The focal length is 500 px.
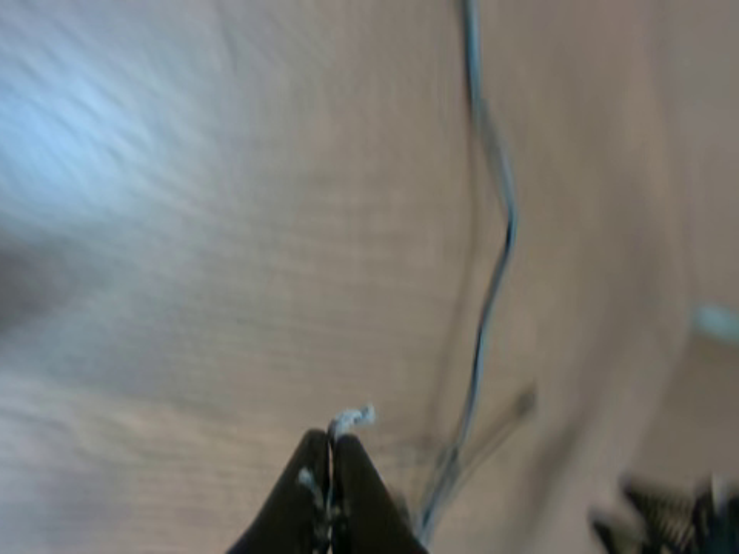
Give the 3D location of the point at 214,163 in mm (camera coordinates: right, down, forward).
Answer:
(-51, -37, 161)

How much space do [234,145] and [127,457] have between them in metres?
0.115

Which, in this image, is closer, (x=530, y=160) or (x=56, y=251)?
(x=56, y=251)

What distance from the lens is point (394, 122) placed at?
218 mm

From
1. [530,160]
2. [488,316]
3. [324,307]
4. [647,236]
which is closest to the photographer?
[324,307]

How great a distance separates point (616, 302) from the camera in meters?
0.558

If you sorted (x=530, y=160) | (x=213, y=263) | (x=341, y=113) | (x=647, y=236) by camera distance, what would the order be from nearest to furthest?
(x=213, y=263)
(x=341, y=113)
(x=530, y=160)
(x=647, y=236)

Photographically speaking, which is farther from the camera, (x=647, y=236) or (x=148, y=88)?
(x=647, y=236)

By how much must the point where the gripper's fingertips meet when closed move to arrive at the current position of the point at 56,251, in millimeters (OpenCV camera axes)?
(-80, -41, 38)

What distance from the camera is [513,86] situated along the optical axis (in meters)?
0.279

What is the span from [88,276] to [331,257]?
0.099 metres

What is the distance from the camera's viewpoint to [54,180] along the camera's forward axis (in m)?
0.128

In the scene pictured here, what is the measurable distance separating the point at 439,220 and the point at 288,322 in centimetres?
10.3

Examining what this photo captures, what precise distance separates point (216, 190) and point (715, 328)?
102.4 centimetres

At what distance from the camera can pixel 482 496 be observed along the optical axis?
441 mm

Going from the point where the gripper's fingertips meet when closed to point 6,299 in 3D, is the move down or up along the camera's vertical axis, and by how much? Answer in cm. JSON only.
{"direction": "up", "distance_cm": 2.8}

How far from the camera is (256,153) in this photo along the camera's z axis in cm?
17.1

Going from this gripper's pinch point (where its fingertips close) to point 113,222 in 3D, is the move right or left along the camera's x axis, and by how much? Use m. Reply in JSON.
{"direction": "left", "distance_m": 0.068}

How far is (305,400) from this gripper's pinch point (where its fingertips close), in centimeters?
14.0

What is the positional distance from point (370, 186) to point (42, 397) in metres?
0.145

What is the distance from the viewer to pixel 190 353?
176 millimetres

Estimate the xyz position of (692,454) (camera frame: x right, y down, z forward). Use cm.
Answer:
(55.0, 30.4, 88.3)

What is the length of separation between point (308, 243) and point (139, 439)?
0.096 metres

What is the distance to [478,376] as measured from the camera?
36.0cm

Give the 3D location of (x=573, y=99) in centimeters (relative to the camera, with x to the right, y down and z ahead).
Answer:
(13.4, -11.7, 33.7)

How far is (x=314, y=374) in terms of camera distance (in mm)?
230

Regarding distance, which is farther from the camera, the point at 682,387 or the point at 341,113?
the point at 682,387
